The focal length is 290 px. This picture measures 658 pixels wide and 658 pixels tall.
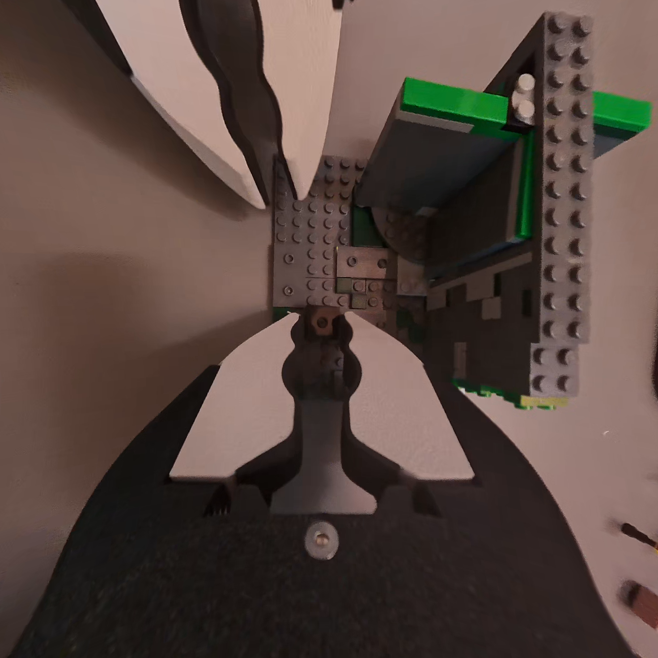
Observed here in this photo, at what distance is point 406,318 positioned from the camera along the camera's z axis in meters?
0.157

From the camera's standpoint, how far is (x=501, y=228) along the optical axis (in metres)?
0.099

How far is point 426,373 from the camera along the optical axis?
9.2cm

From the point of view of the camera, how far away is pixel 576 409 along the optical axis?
17.3cm

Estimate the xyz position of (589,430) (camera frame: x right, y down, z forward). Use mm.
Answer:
(152, 60, 174)

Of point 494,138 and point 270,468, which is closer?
point 270,468

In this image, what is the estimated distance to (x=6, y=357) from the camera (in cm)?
13.6

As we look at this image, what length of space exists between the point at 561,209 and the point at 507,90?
0.041 m

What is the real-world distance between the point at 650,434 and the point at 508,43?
0.243 metres

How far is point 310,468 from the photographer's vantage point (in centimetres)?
15.3

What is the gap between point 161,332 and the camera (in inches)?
5.72

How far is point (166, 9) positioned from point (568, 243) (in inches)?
5.20

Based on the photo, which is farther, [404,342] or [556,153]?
[404,342]

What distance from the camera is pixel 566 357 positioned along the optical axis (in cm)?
8.8

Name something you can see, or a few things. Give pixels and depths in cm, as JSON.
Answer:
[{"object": "small brick", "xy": [322, 322], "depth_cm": 14.1}]

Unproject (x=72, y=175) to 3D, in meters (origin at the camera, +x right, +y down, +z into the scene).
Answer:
(-0.126, -0.075, 0.142)

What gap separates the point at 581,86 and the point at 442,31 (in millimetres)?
124

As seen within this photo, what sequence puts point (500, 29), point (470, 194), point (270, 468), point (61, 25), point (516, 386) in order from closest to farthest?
1. point (270, 468)
2. point (516, 386)
3. point (470, 194)
4. point (61, 25)
5. point (500, 29)
